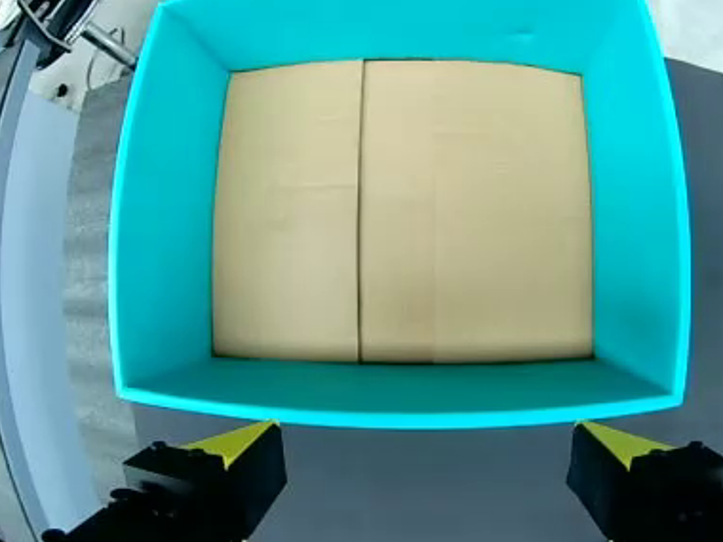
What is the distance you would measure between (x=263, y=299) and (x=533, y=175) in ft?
0.88

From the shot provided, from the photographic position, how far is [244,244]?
364 mm

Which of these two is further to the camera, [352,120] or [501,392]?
[352,120]

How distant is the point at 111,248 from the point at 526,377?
312 millimetres

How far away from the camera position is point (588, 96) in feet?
1.01

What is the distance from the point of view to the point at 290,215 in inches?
14.06

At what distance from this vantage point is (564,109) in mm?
322

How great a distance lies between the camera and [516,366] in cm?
31.3

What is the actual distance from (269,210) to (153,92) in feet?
0.50

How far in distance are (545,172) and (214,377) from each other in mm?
326

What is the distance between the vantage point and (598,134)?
0.968 feet

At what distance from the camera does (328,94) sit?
353 mm

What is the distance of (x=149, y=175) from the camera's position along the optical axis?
0.887 feet

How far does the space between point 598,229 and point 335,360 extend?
10.23 inches

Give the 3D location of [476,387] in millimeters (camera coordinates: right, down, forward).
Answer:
(76, 79, 257)

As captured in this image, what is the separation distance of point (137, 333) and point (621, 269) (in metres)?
0.37

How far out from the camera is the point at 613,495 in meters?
0.07

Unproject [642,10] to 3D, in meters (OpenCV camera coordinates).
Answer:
(0.185, -0.187, 0.185)

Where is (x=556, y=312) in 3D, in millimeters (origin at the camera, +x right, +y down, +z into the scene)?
(169, 37, 321)

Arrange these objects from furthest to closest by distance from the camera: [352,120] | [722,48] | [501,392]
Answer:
1. [722,48]
2. [352,120]
3. [501,392]

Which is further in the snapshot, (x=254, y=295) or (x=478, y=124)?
(x=254, y=295)

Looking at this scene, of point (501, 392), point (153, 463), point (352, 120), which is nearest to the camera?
point (153, 463)

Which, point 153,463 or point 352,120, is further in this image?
point 352,120
